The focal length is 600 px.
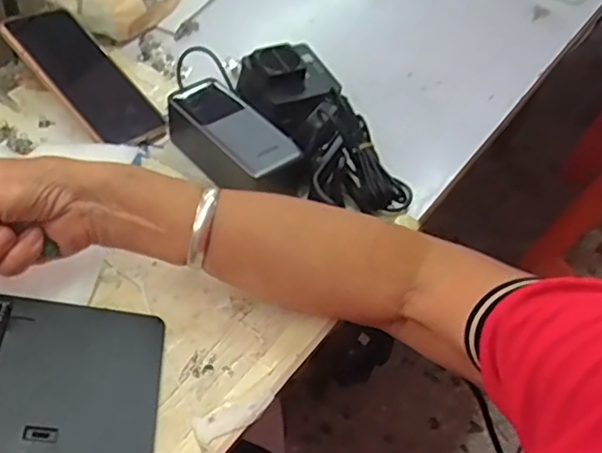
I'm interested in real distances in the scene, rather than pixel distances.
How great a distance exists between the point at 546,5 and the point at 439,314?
22.33 inches

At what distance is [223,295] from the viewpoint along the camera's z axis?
44.2cm

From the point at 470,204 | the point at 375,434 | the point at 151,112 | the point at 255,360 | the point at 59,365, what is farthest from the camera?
the point at 470,204

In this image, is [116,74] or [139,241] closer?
[139,241]

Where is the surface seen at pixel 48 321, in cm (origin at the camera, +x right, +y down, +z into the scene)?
(-17.1, 6.4, 38.8)

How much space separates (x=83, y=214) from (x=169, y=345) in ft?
0.35

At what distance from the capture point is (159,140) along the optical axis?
0.55 meters

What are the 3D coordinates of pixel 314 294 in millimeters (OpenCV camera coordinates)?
(8, 46, 406)

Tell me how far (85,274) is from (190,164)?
0.15 metres

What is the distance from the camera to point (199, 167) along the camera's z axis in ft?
1.75

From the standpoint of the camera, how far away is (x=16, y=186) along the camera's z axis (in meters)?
0.35

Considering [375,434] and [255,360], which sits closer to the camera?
[255,360]

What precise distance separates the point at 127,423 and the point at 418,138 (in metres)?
0.78

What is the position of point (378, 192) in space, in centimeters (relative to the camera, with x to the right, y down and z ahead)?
(6.1, -2.7, 50.5)

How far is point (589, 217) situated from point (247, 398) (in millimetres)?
1216

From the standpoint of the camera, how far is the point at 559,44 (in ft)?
2.80

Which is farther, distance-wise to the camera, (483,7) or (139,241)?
(483,7)

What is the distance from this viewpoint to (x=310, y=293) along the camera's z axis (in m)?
0.41

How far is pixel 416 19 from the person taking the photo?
0.90 m

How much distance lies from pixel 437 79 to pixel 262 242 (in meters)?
0.64

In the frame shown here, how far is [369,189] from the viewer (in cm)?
51.2

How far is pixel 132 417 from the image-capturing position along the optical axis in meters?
0.37

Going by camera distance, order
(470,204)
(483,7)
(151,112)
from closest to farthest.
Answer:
(151,112)
(483,7)
(470,204)
